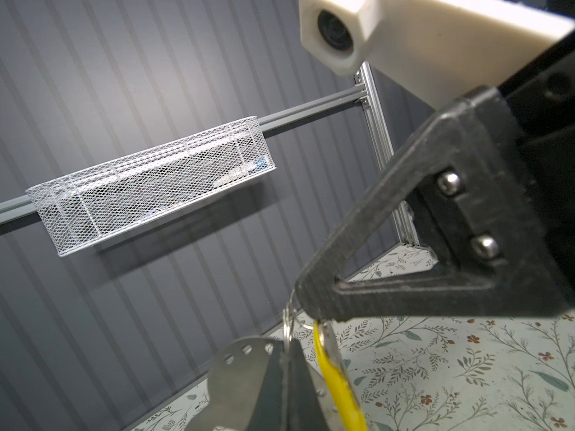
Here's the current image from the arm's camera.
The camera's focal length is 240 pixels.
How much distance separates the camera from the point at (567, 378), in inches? The camera sees the point at (567, 378) at a depth of 11.7 in.
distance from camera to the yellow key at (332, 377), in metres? The camera is separated from the yellow key at (332, 377) by 0.092 m.
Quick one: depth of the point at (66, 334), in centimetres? The z-distance from the camera to the point at (66, 334) is 48.2 cm.
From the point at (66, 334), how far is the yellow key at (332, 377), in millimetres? The direct distance between the point at (66, 334) and the yellow key at (332, 377) works out to 626 mm.
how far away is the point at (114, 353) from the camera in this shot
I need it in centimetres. The point at (114, 353) lies at roughly 51.5 cm from the camera.
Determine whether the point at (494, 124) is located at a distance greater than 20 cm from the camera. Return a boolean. False
